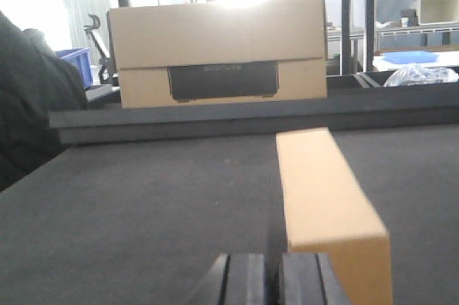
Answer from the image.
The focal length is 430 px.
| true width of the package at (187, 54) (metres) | 0.215 |
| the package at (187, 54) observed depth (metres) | 0.952 |
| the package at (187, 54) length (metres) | 0.472 |
